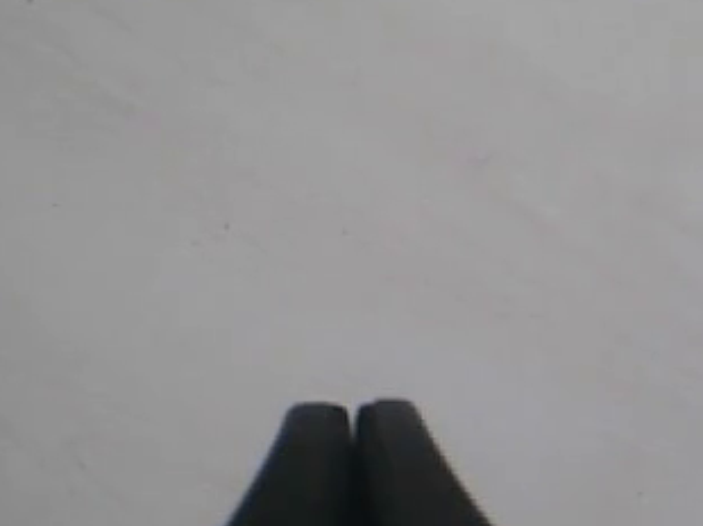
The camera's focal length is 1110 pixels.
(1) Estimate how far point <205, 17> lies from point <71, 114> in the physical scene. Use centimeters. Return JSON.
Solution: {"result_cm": 5.2}
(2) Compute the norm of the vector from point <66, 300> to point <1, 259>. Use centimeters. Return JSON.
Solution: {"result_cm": 2.5}
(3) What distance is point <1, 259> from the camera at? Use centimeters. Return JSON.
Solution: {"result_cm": 34.6}
